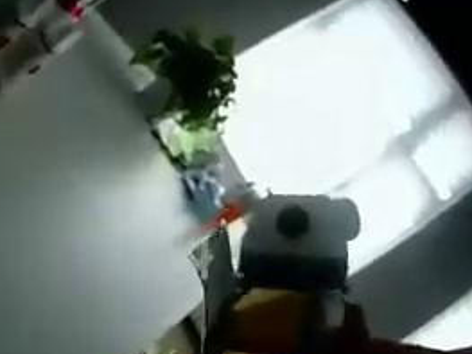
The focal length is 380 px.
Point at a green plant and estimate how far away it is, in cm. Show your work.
Position in the image: (198, 70)
Edges: (184, 31), (184, 126)
Apparent size = 126 - 31 = 95 px
Real size ≈ 33.0 cm
Distance = focal length * real size / apparent size = 380 * 33.0 / 95 = 132.0 cm
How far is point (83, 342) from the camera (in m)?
0.29
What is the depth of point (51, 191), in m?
0.39
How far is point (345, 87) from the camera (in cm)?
257.2
